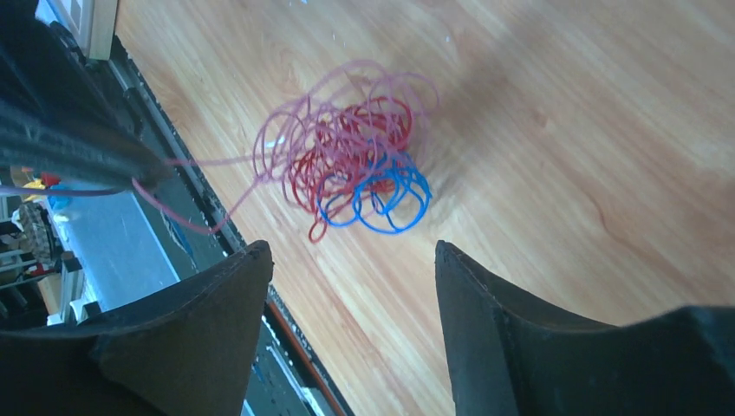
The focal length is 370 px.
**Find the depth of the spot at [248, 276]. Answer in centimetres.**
The spot at [248, 276] sits about 12.0 cm away.

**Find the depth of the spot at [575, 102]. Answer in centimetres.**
The spot at [575, 102] sits about 16.5 cm away.

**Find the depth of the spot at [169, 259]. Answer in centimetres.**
The spot at [169, 259] sits about 47.3 cm away.

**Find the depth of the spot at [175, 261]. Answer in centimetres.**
The spot at [175, 261] sits about 45.9 cm away.

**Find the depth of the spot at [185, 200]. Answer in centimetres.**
The spot at [185, 200] sits about 42.1 cm away.

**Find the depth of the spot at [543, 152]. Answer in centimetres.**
The spot at [543, 152] sits about 17.7 cm away.

